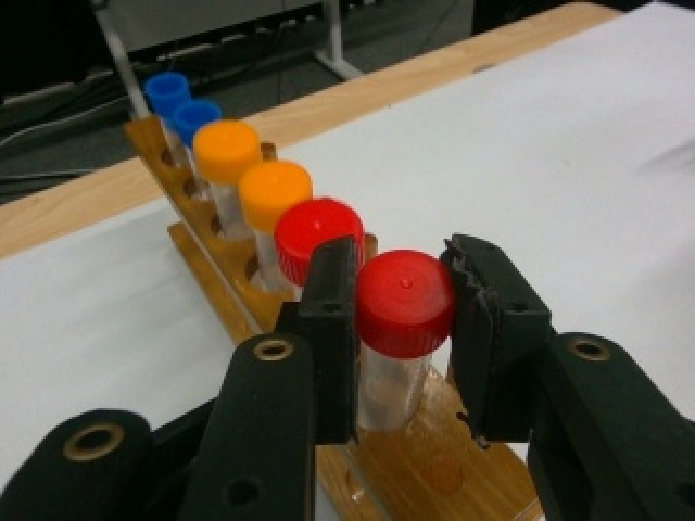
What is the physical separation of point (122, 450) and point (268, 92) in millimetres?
1804

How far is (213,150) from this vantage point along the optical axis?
0.147 meters

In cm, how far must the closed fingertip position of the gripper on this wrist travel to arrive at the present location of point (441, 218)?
20.4

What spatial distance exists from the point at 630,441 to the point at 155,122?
0.243 m

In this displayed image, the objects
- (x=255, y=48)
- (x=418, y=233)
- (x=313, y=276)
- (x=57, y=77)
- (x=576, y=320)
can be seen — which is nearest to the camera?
(x=313, y=276)

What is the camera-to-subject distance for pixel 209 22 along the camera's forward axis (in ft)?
5.060

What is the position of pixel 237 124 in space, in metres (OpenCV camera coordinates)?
(-0.036, -0.044, 0.155)

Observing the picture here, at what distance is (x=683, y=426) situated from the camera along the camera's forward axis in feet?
0.176

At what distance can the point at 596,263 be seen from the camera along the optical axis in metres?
0.273

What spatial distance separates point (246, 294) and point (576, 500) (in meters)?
0.117

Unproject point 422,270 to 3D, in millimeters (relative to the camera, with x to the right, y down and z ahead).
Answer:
(16, 2, 98)

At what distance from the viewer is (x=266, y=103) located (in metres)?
1.665

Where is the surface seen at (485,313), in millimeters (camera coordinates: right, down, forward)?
(22, 9, 76)

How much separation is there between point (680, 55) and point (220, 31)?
195.0 cm

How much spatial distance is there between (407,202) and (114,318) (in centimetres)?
19.2

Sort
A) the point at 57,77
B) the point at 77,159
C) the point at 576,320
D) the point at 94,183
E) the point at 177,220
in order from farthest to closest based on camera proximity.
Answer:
1. the point at 57,77
2. the point at 77,159
3. the point at 94,183
4. the point at 177,220
5. the point at 576,320

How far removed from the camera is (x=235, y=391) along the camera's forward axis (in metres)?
0.061

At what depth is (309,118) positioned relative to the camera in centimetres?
44.1

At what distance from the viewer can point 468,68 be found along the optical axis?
0.498 metres

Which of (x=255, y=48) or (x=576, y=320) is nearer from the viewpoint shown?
(x=576, y=320)

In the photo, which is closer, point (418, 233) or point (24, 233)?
point (418, 233)

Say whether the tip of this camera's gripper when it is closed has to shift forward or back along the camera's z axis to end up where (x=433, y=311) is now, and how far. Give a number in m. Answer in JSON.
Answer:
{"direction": "back", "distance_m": 0.023}

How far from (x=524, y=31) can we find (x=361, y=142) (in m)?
0.324

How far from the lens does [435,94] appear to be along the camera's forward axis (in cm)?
42.2

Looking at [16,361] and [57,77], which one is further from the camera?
[57,77]

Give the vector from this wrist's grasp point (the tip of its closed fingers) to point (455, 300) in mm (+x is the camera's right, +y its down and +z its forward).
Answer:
(9, 0, -21)

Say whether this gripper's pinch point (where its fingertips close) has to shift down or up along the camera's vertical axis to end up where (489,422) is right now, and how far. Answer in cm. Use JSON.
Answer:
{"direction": "down", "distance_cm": 2.0}
